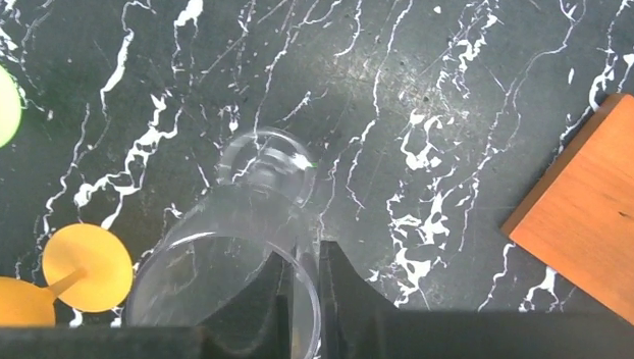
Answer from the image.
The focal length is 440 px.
Camera-to-surface at (175, 130) range? -> It's 32.6 cm away.
Camera-to-surface at (535, 250) range? -> It's 30.8 cm away.
Camera-to-surface at (544, 299) range? -> It's 33.5 cm away.
Camera-to-surface at (173, 21) range? -> It's 31.3 cm away.
